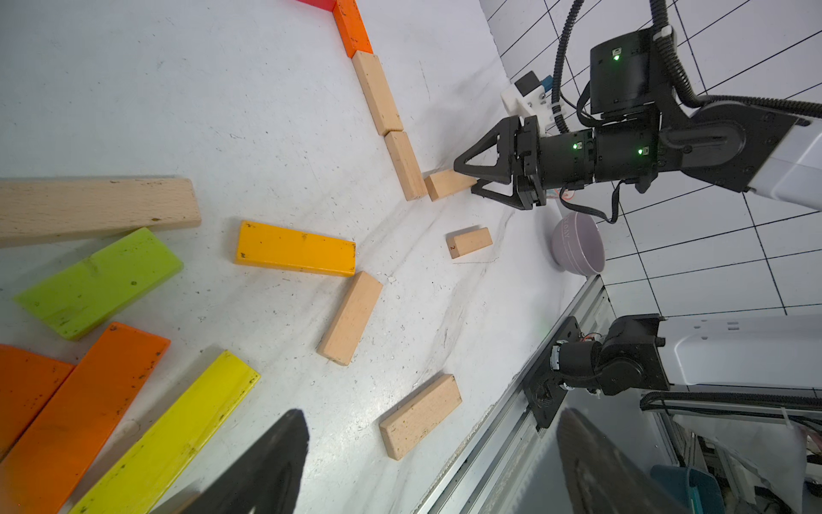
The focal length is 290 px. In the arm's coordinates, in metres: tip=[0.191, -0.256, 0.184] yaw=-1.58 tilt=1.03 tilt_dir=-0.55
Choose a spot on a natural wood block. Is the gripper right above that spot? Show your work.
Natural wood block: at (403, 429)
Spot straight below the gripper: (278, 395)
Offset right in the image ≈ 0.104 m
Offset up in the image ≈ -0.030 m
Image right, in the arm's axes = (cos(yaw), sin(yaw)) = (cos(-1.58), sin(-1.58)) = (-0.009, -1.000)
Image up, in the arm's axes = (-sin(yaw), cos(yaw)) = (1.000, -0.009)
Move = offset right × image right + offset up × image up = 0.104 × (-0.009, -1.000) + (-0.030) × (1.000, -0.009) = (-0.031, -0.104) m
New position = tip + move = (0.191, -0.256) + (-0.031, -0.104) = (0.160, -0.360) m
Distance to move = √((-0.031)² + (-0.104)²) = 0.109 m
Lined up (within 0.02 m)? 0.109 ≥ 0.02, so no
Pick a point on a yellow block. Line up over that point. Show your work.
Yellow block: at (144, 473)
Spot straight below the gripper: (278, 395)
Offset right in the image ≈ -0.065 m
Offset up in the image ≈ -0.033 m
Image right, in the arm's axes = (cos(yaw), sin(yaw)) = (cos(-1.58), sin(-1.58)) = (-0.009, -1.000)
Image up, in the arm's axes = (-sin(yaw), cos(yaw)) = (1.000, -0.009)
Move = offset right × image right + offset up × image up = -0.065 × (-0.009, -1.000) + (-0.033) × (1.000, -0.009) = (-0.032, 0.065) m
New position = tip + move = (0.191, -0.256) + (-0.032, 0.065) = (0.159, -0.191) m
Distance to move = √((-0.032)² + 0.065²) = 0.072 m
Lined up already (within 0.02 m)? 0.072 ≥ 0.02, so no
